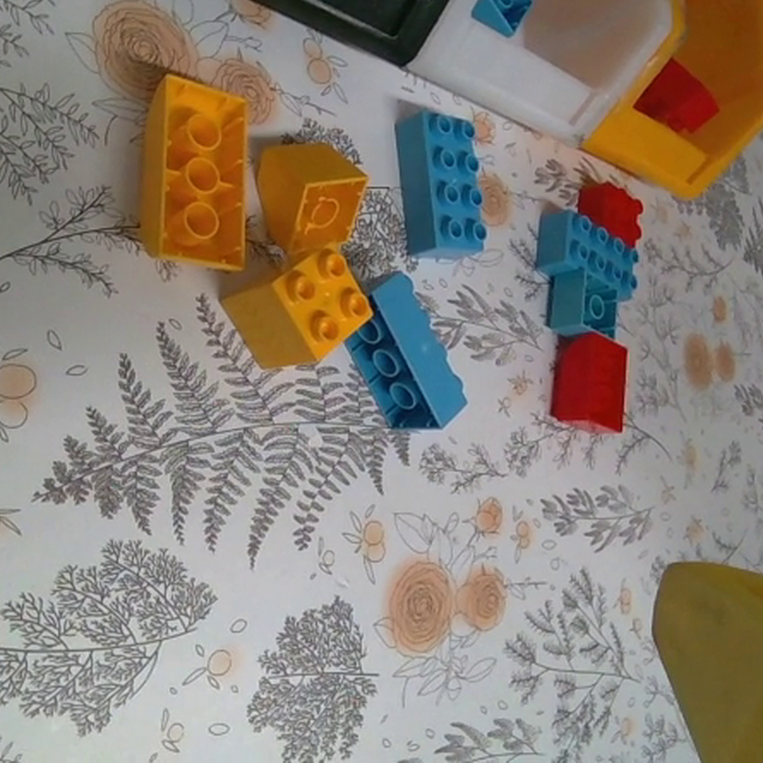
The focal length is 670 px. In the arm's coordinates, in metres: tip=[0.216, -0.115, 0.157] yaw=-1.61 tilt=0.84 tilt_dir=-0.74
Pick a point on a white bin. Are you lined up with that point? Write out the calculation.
White bin: pixel (578, 60)
Where the gripper would land if it went straight down: (53, 524)
Error right in the image ~ 0.241 m
Error up in the image ~ 0.222 m
Image right, in the arm's axes = (cos(yaw), sin(yaw)) = (cos(-1.61), sin(-1.61)) = (-0.039, -0.999)
Image up, in the arm's axes = (-sin(yaw), cos(yaw)) = (0.999, -0.039)
Move = error right * image right + error up * image up = 0.241 * (-0.039, -0.999) + 0.222 * (0.999, -0.039) = (0.212, -0.249) m
Target = tip + move = (0.216, -0.115) + (0.212, -0.249) = (0.428, -0.364) m
Length of the move = sqrt(0.212**2 + (-0.249)**2) = 0.327 m
Lined up (within 0.02 m)? 0.327 >= 0.02, so no
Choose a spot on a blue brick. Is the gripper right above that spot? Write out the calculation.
Blue brick: pixel (407, 352)
Where the gripper would land if it went straight down: (53, 524)
Error right in the image ~ 0.122 m
Error up in the image ~ 0.060 m
Image right, in the arm's axes = (cos(yaw), sin(yaw)) = (cos(-1.61), sin(-1.61)) = (-0.039, -0.999)
Image up, in the arm's axes = (-sin(yaw), cos(yaw)) = (0.999, -0.039)
Move = error right * image right + error up * image up = 0.122 * (-0.039, -0.999) + 0.060 * (0.999, -0.039) = (0.055, -0.124) m
Target = tip + move = (0.216, -0.115) + (0.055, -0.124) = (0.271, -0.239) m
Length of the move = sqrt(0.055**2 + (-0.124)**2) = 0.136 m
Lined up (within 0.02 m)? 0.136 >= 0.02, so no
